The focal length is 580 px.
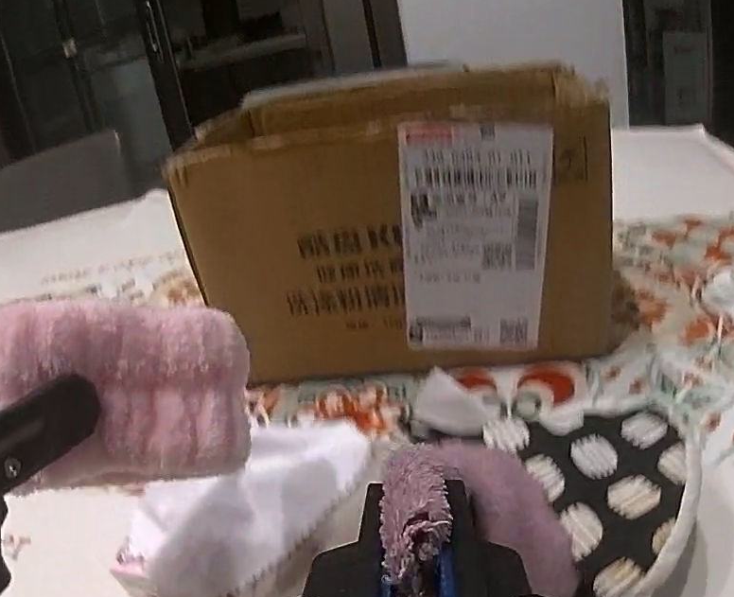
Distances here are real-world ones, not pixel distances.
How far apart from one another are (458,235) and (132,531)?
21.5cm

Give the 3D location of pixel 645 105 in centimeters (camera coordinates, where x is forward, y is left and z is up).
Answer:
(320.3, -170.2, 123.7)

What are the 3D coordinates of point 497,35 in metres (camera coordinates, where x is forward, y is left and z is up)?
(1.392, -0.326, 0.693)

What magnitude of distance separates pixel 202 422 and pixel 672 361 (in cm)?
26.6

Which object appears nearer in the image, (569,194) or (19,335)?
(19,335)

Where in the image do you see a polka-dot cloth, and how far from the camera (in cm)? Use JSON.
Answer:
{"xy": [612, 489], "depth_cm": 18.1}

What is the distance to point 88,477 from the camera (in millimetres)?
153

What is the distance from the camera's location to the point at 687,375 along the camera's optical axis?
0.295 m

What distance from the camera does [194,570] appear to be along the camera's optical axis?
218 millimetres

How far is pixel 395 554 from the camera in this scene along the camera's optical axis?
3.79 inches

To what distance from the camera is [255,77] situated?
11.153ft

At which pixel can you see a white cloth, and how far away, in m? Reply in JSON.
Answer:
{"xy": [238, 517], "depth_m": 0.239}

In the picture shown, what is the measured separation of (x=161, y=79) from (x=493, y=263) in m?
1.679

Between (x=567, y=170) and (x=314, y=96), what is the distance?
0.703 ft

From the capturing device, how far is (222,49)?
138.57 inches

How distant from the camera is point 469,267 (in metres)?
0.301

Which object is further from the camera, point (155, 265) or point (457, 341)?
point (155, 265)

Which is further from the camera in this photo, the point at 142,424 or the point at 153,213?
the point at 153,213

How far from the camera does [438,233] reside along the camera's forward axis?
0.293 metres
